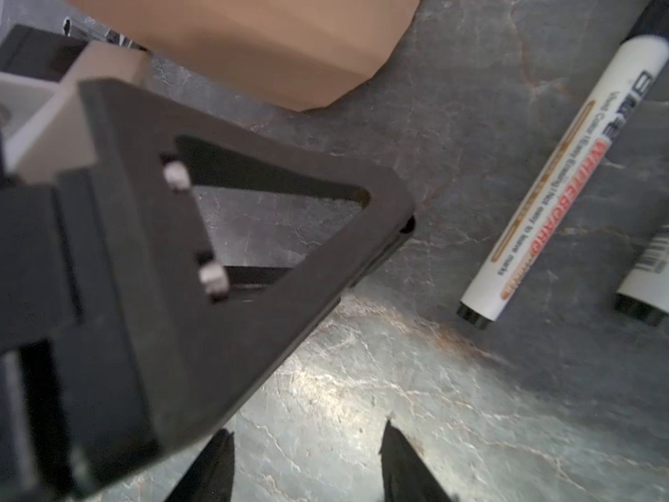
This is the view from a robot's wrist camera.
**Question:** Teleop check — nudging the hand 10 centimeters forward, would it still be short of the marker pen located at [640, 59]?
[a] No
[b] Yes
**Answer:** a

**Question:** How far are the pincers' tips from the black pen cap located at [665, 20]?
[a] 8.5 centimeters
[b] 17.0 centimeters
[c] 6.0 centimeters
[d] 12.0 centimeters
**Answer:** b

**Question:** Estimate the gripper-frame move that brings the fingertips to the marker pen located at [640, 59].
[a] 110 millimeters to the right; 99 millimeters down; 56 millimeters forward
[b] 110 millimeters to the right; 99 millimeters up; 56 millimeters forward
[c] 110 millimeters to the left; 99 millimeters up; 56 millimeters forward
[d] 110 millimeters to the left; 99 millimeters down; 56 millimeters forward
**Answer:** b

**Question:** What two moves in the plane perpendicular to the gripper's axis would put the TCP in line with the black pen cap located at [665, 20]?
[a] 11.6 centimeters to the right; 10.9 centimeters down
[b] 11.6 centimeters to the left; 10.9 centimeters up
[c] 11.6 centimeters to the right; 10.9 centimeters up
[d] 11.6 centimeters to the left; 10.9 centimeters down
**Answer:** c

